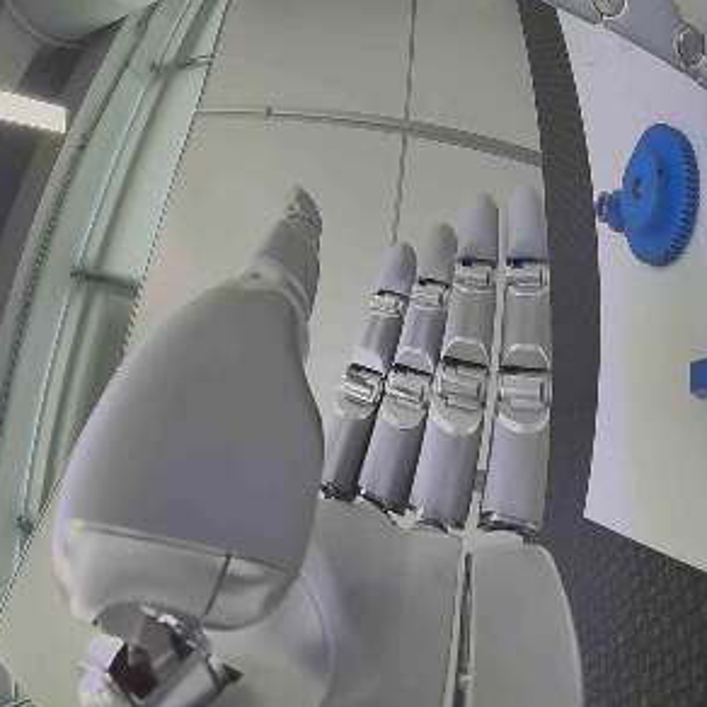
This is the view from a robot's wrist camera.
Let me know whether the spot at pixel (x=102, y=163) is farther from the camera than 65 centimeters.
Yes.
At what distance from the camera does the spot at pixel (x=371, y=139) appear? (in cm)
Approx. 97.3 centimeters.
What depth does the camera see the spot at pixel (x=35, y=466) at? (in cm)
Approx. 133.5 centimeters.
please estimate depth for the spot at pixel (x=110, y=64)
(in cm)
Approx. 123.9 centimeters.
